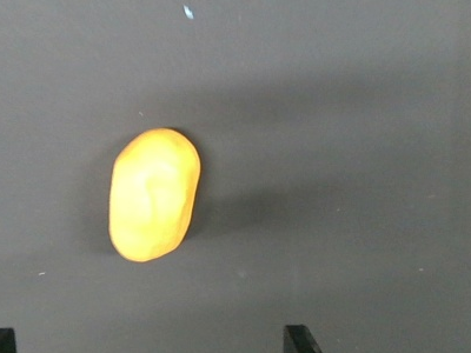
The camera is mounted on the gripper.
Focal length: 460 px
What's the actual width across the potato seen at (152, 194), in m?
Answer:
0.056m wide.
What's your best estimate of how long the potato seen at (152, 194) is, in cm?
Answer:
Best guess, 9.1cm.
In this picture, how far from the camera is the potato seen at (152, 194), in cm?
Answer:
Somewhere near 28.8cm.
